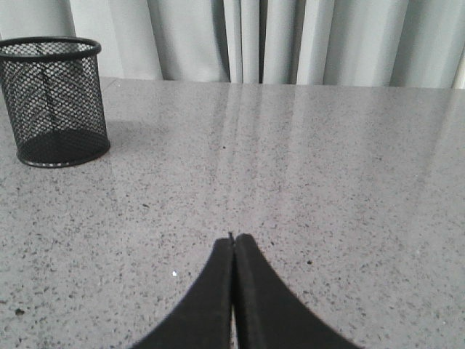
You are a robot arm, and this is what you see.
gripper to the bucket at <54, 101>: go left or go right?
left
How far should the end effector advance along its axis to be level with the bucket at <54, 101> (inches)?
7.7 inches
